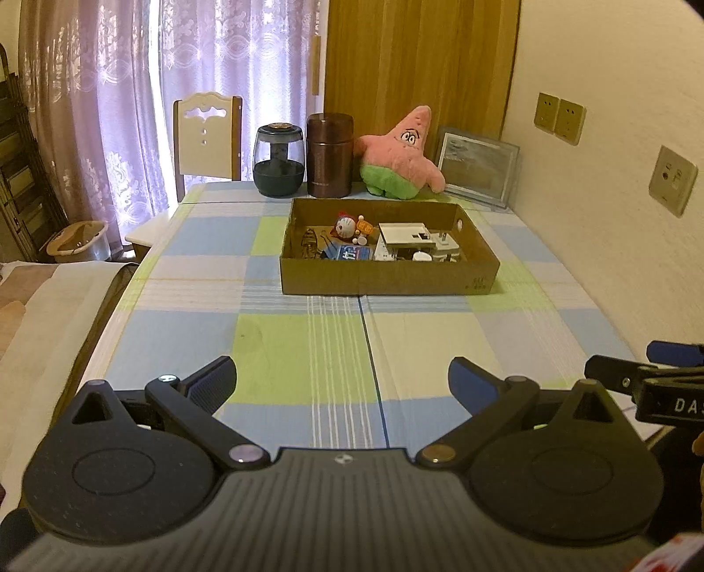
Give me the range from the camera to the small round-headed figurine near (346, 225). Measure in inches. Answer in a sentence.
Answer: From the lens, the small round-headed figurine near (346, 225) is about 23 in away.
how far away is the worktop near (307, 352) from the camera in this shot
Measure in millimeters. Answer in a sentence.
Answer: The worktop near (307, 352) lies at roughly 406 mm from the camera.
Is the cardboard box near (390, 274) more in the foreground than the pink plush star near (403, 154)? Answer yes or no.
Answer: Yes.
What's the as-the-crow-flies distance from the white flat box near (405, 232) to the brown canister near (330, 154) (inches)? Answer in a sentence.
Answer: The distance separating the white flat box near (405, 232) and the brown canister near (330, 154) is roughly 10 in.
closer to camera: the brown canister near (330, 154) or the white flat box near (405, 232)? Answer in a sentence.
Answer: Depth-wise, of the brown canister near (330, 154) and the white flat box near (405, 232), the nearer is the white flat box.
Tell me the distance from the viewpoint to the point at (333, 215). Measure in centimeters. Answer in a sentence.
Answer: The point at (333, 215) is at a depth of 64 cm.
